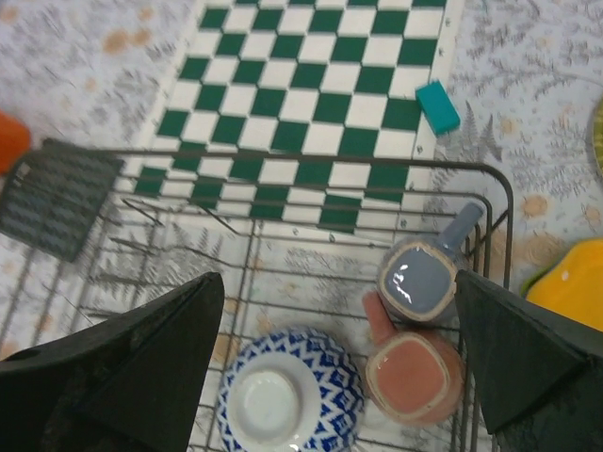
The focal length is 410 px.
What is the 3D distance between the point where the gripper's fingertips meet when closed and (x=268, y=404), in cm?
16.5

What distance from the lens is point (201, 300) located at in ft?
0.427

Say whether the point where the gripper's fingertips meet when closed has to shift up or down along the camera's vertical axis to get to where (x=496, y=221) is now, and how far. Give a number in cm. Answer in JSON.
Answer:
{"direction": "up", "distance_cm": 2.4}

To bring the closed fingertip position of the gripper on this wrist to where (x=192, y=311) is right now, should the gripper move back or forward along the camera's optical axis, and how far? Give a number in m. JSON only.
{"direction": "back", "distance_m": 0.026}

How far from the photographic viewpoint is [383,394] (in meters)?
0.222

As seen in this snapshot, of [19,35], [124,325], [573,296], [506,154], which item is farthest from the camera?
[19,35]

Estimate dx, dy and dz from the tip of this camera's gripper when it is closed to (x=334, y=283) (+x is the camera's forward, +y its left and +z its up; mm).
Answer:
(219, -16, -32)

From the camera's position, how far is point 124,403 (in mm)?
86

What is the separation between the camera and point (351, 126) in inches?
16.09

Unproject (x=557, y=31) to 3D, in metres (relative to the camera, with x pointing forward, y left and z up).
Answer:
(0.371, -0.247, 0.189)

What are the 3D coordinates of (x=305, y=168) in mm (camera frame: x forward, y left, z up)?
(411, -5, 58)

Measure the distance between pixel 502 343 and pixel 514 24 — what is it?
0.402 m

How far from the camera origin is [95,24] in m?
0.586

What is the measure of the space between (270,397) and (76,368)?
224mm

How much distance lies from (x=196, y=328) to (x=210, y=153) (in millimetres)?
347

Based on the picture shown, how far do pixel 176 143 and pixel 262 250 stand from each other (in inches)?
6.74

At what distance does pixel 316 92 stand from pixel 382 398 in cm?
32.0

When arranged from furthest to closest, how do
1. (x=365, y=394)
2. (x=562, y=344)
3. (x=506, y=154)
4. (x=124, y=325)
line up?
1. (x=506, y=154)
2. (x=365, y=394)
3. (x=124, y=325)
4. (x=562, y=344)

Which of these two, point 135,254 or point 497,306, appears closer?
point 497,306

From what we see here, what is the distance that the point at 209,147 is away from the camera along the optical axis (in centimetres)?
45.7

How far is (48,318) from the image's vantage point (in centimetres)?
45.7

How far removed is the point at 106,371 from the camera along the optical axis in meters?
0.080

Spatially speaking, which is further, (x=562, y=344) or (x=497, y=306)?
(x=497, y=306)

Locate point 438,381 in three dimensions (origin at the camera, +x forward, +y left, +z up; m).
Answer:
(0.215, -0.075, -0.085)

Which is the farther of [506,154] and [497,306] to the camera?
[506,154]

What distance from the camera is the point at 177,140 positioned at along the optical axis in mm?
474

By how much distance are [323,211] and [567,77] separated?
259 millimetres
